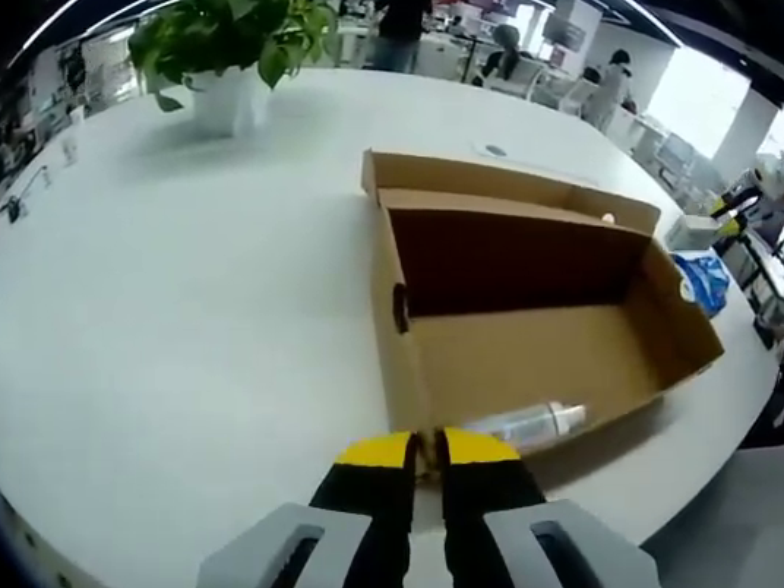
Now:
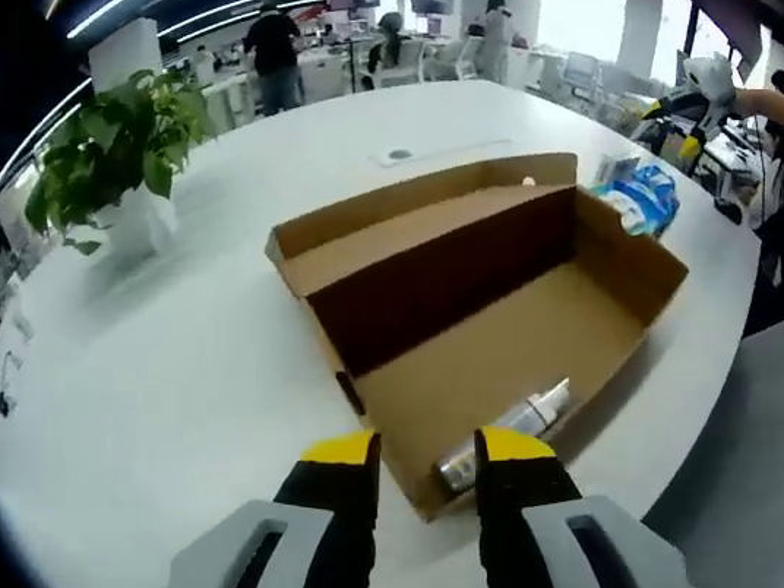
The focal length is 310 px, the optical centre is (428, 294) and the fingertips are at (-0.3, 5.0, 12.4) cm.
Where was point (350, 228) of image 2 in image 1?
[438, 187]
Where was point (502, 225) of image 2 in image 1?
[577, 241]
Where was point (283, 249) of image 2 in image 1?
[375, 172]
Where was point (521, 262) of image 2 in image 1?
[578, 285]
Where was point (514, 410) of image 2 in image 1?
[536, 408]
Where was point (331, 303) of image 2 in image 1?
[410, 229]
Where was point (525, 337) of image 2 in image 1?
[560, 351]
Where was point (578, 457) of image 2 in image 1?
[567, 484]
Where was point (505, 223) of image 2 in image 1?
[581, 239]
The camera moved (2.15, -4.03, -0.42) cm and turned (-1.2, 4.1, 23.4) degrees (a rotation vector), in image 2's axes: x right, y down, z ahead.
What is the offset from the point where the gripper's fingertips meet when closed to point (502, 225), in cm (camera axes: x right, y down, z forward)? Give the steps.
In image 1: (577, 241)
Lens distortion: too large to triangulate
Depth ≈ 26.2 cm
Right of the camera ≈ 6.5 cm
Down from the camera ≈ -6.0 cm
Offset = (right, down, depth) - fingertips = (6.5, -6.0, 26.2) - (-0.3, 5.0, 12.4) = (6.8, -11.0, 13.8) cm
Between the fingers? no
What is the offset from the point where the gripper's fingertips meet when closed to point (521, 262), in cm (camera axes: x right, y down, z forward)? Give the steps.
In image 1: (578, 285)
Lens distortion: too large to triangulate
Depth ≈ 31.2 cm
Right of the camera ≈ 9.7 cm
Down from the camera ≈ -3.3 cm
Offset = (right, down, depth) - fingertips = (9.7, -3.3, 31.2) - (-0.3, 5.0, 12.4) = (10.0, -8.3, 18.8) cm
Between the fingers? no
